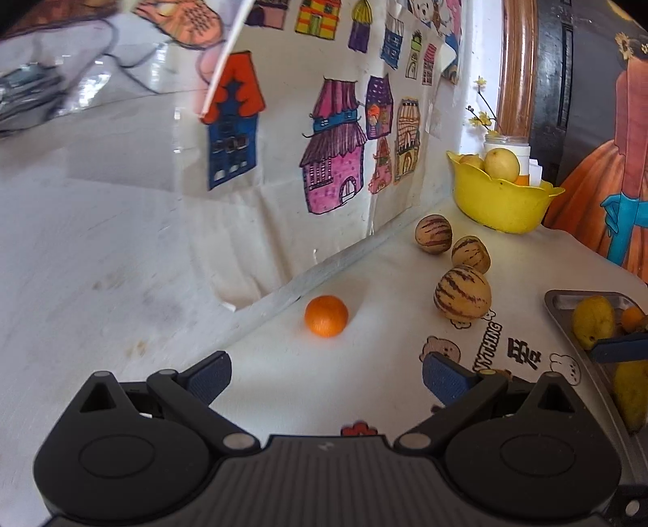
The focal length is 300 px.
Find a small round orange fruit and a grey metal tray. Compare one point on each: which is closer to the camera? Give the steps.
Small round orange fruit: at (326, 315), depth ≈ 22.0 cm
Grey metal tray: at (567, 320), depth ≈ 25.2 cm
Comparison: 22.0 < 25.2
Answer: small round orange fruit
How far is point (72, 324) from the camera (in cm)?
11.3
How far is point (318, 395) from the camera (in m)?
0.184
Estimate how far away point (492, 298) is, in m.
0.287
